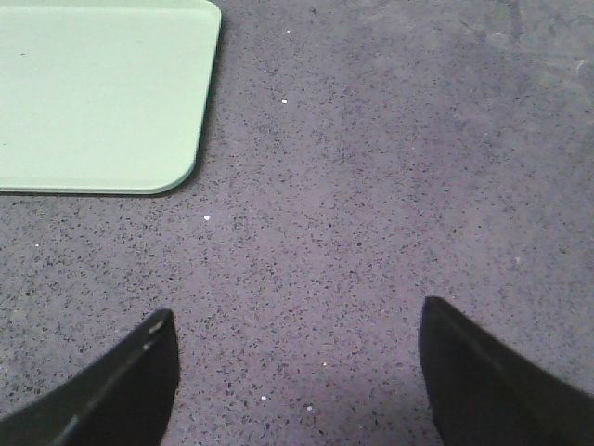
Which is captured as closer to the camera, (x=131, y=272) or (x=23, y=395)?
(x=23, y=395)

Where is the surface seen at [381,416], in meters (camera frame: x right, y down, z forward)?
(0.051, 0.119, 0.269)

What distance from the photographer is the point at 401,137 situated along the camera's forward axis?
1.318 feet

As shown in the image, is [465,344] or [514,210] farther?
[514,210]

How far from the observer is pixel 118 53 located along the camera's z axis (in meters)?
0.464

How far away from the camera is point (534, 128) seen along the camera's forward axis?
1.343 feet

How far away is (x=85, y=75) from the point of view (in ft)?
1.454

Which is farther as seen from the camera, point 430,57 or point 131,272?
point 430,57

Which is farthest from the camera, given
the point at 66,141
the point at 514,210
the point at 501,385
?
the point at 66,141

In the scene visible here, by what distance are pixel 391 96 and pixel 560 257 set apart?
0.661 feet

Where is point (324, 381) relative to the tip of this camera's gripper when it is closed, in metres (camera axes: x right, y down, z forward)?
(0.015, 0.071, 0.164)

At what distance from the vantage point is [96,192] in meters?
0.359

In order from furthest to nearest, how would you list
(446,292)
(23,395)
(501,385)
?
(446,292) > (23,395) > (501,385)

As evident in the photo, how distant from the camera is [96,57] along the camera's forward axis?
0.460m

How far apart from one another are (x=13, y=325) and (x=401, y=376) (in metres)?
0.250

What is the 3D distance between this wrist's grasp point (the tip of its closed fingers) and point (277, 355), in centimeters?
18.3

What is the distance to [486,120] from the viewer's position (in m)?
0.415

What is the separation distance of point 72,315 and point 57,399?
0.836 feet

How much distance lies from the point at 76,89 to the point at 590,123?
1.549 feet

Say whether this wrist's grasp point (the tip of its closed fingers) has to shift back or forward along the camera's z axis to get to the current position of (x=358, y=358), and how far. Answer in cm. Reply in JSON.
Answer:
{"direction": "forward", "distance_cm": 17.2}

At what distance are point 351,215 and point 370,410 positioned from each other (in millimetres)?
141

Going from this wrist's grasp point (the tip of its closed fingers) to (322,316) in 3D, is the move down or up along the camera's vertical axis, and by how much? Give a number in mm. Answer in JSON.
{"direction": "down", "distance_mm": 37}

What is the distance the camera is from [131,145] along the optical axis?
0.390m

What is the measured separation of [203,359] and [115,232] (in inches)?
4.75

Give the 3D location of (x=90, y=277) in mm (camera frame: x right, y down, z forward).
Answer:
(-142, 45, 320)

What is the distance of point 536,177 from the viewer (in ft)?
1.236

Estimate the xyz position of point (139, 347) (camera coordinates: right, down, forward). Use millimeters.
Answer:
(-31, 27, 92)
